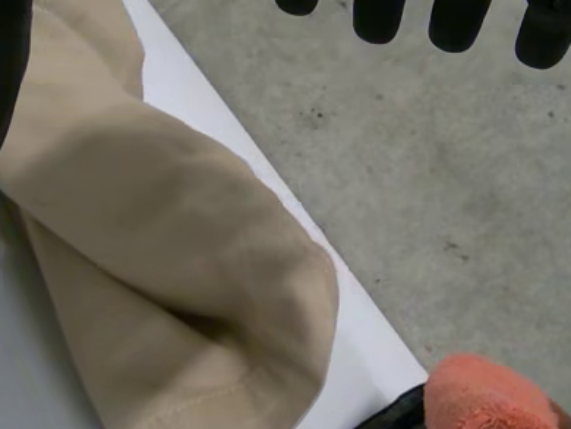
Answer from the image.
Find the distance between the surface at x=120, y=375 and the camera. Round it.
21 cm
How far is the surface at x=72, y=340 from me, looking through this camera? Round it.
22 cm
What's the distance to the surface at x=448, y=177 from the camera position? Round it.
62 cm
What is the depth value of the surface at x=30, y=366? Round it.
21 cm
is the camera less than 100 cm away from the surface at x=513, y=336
Yes
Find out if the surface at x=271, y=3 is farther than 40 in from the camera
No
